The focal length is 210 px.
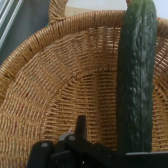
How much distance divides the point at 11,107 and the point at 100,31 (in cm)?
14.3

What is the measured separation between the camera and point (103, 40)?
276mm

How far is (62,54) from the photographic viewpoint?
0.912 feet

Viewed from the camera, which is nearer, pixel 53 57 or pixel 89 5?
pixel 53 57

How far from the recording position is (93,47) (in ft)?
0.921

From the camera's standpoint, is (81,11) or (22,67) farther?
(81,11)

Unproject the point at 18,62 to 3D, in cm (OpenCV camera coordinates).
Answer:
(-7.6, -2.6, 25.2)

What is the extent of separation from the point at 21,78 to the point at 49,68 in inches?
1.46

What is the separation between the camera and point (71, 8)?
1.220 ft

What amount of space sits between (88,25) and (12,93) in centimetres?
12.4

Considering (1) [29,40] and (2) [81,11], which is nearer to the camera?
(1) [29,40]

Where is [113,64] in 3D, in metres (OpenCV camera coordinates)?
(0.040, -0.027, 0.286)

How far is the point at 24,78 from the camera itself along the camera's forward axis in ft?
0.861

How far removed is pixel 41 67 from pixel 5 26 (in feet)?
0.433

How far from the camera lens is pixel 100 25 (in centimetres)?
26.5

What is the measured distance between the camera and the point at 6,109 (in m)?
0.250

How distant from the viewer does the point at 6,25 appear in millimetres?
355

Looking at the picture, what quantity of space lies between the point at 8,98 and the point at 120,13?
16.7cm

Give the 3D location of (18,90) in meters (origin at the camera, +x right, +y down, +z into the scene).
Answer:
(-0.078, 0.007, 0.260)

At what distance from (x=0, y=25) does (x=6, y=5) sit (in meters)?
0.035

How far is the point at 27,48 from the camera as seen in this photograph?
252 millimetres
